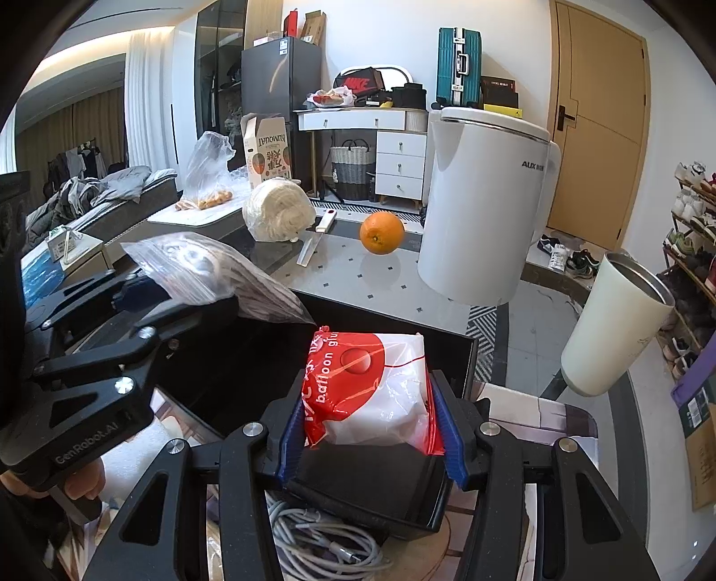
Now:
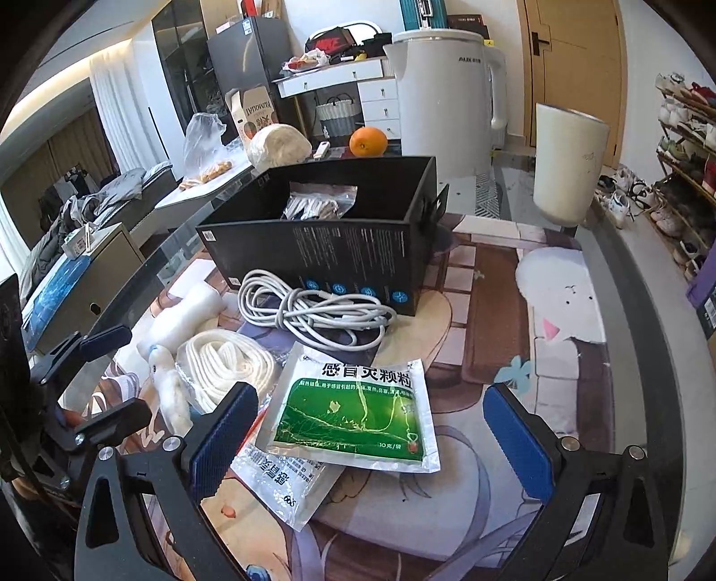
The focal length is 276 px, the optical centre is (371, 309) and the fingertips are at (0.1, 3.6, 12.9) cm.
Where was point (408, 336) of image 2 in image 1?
[399, 565]
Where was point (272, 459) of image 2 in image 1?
out of view
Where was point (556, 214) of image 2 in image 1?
[583, 387]
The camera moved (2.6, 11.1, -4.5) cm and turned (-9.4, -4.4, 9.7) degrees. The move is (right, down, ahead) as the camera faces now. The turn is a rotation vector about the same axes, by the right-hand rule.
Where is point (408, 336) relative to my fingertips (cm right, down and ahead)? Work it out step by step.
In image 1: (399, 565)
Lens distortion: too large to triangulate
Depth ~ 17.8 cm
Right of the camera = (x - centre x) * depth / focal length = (408 - 371) * 17.8 / 276 = 2.4 cm
Down from the camera = (y - centre y) * depth / focal length = (336 - 309) * 17.8 / 276 = 1.7 cm
From the fingertips = (right, down, depth) - fingertips = (2.4, 1.7, 17.8) - (0.1, 3.6, 12.9) = (2.3, -1.9, 4.9) cm
Would the fingertips close on that exact spot? no
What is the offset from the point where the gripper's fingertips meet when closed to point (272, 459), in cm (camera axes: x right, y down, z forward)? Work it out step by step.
In image 1: out of view, so can't triangulate
Depth ~ 12.3 cm
Right of the camera ~ -5.2 cm
Down from the camera ~ 7.9 cm
From the fingertips = (right, down, depth) - fingertips = (-5.2, 7.9, 12.3) - (0.1, 3.6, 12.9) = (-5.3, 4.3, -0.6) cm
Would the fingertips close on that exact spot? no
